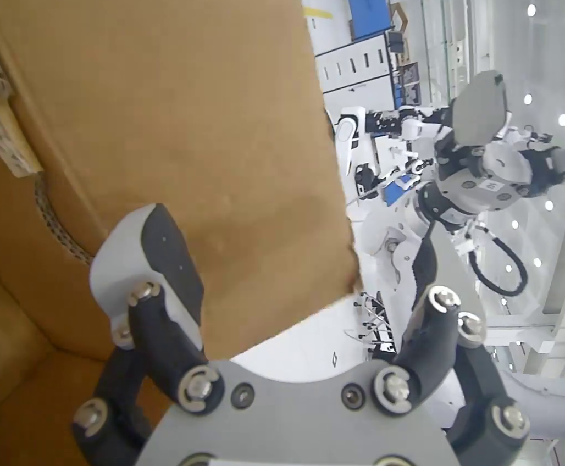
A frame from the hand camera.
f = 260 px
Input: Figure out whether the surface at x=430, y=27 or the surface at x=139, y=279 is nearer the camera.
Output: the surface at x=139, y=279
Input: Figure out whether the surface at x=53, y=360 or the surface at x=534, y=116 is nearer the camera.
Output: the surface at x=53, y=360
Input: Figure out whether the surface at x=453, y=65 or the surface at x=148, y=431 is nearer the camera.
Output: the surface at x=148, y=431
